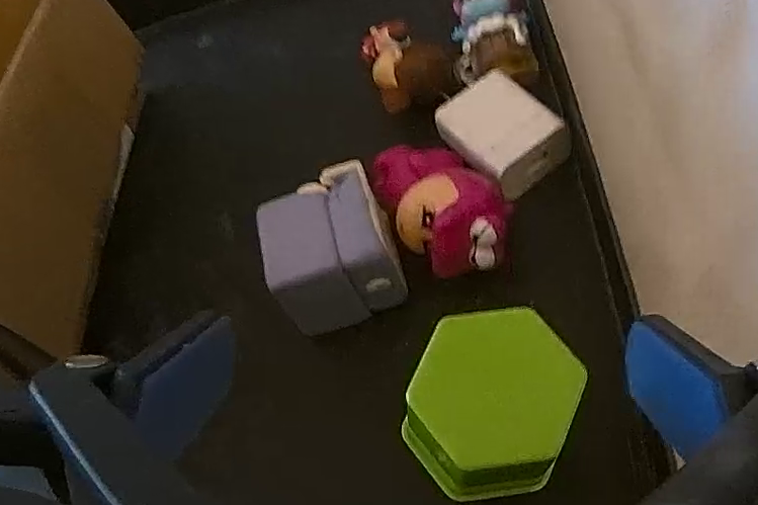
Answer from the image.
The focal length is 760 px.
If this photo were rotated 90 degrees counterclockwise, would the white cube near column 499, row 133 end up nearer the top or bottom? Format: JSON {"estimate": "top"}
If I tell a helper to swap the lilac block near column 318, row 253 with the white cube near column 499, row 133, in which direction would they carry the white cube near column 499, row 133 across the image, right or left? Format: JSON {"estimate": "left"}
